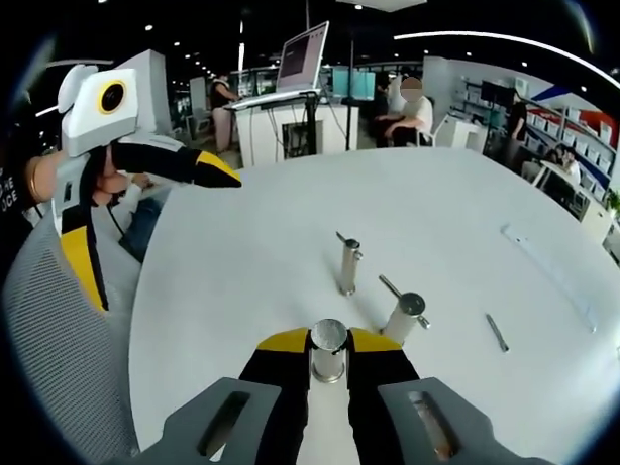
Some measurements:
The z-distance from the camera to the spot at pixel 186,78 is three hundred twenty-three centimetres.
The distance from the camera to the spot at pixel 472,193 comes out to thirty-eight centimetres.
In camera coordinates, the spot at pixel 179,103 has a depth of three hundred thirty-nine centimetres.
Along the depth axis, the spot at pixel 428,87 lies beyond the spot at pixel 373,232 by three hundred fifty-seven centimetres.
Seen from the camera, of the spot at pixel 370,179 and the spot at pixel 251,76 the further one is the spot at pixel 251,76.
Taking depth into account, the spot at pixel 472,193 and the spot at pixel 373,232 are thirty-two centimetres apart.
